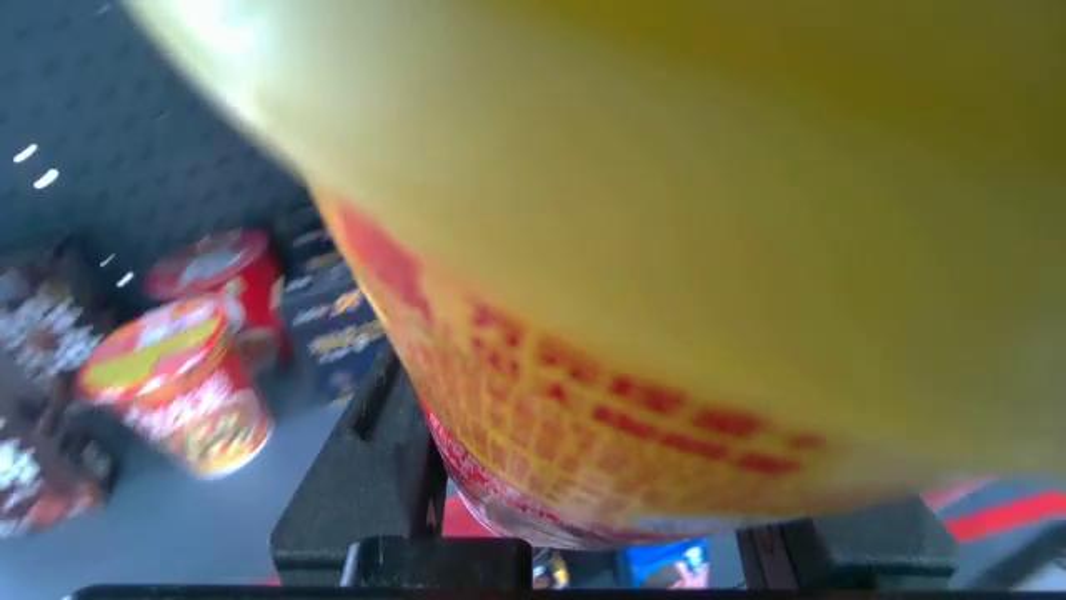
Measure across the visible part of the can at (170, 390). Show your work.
Real size ~ 12.2 cm
Opposite edges: (142, 317), (205, 477)
Size in pixels = sqrt((205 - 142)**2 + (477 - 317)**2) = 172 px
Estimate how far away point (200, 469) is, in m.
0.392
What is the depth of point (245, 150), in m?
0.468
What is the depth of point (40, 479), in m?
0.364
